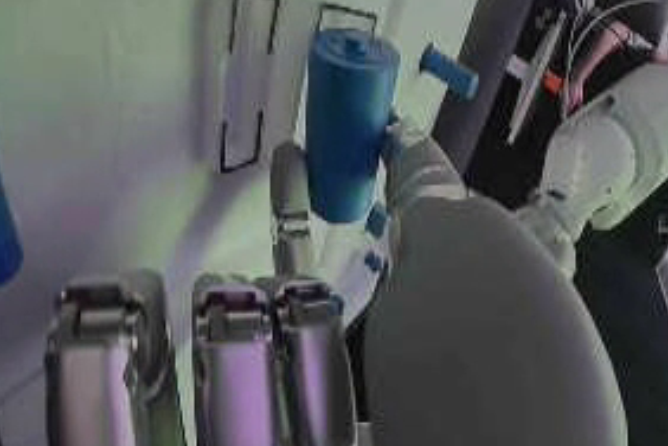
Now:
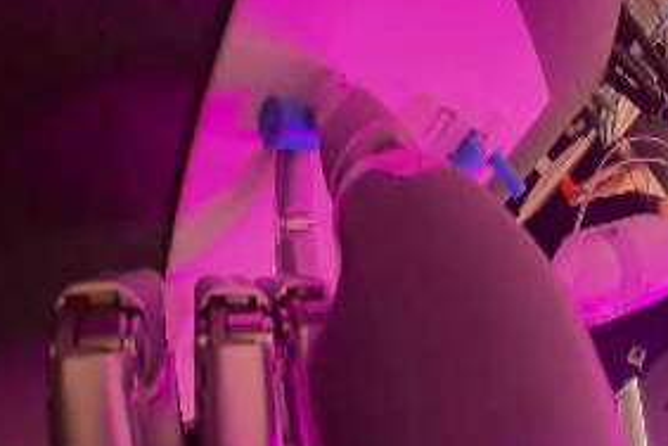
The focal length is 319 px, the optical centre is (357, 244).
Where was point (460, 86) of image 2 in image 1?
out of view
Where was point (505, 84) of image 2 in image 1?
out of view
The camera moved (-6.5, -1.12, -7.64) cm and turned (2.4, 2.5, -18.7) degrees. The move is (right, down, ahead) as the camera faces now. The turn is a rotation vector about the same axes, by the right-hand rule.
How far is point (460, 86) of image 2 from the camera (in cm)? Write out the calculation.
Match in image 1: out of view, so can't triangulate
Depth by eye ≈ 18.7 cm
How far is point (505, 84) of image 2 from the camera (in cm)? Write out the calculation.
Match in image 1: out of view, so can't triangulate
Depth by eye ≈ 22.7 cm
